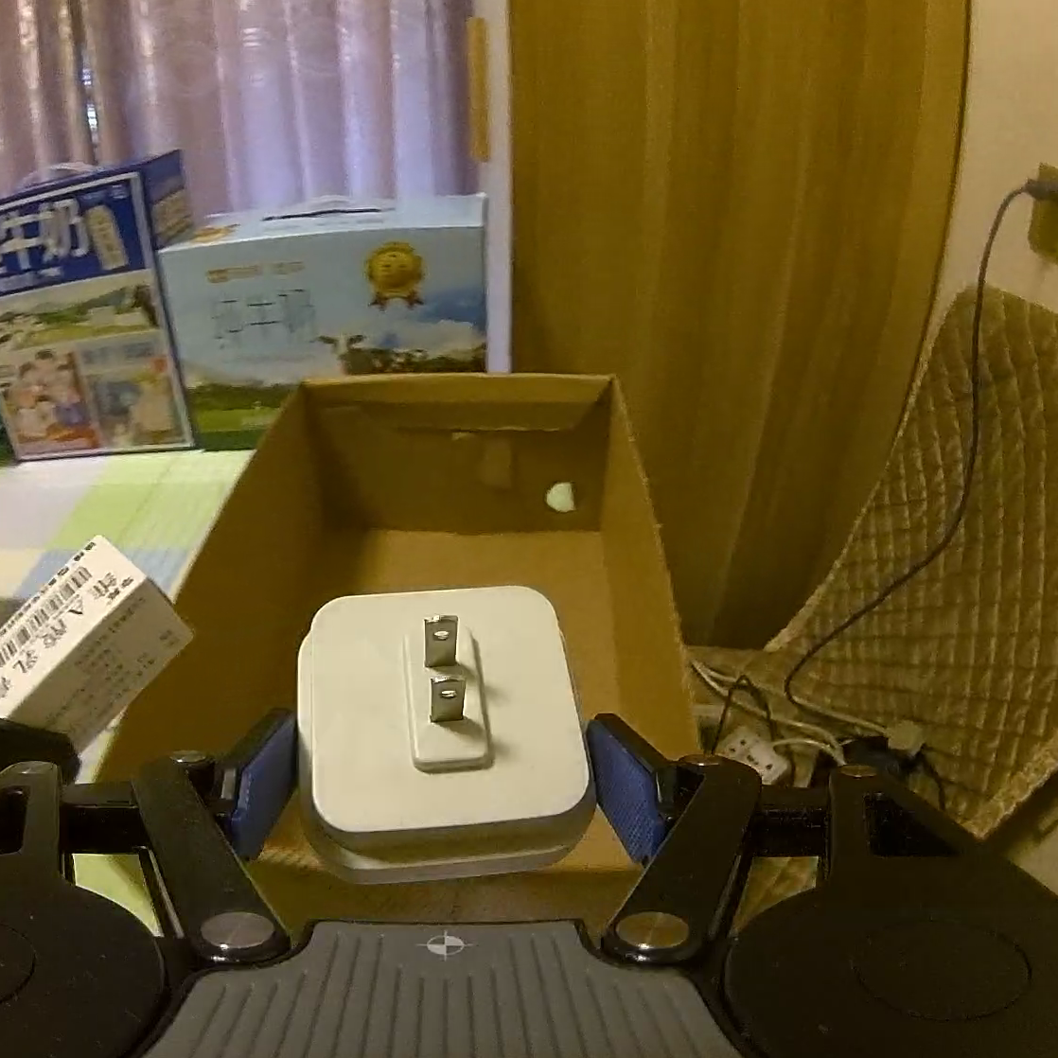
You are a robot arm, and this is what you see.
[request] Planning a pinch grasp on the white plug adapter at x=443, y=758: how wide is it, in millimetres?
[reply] 50 millimetres
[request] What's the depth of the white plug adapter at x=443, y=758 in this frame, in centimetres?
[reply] 11.7 centimetres
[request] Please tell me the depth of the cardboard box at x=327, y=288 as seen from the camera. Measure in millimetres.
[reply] 542 millimetres
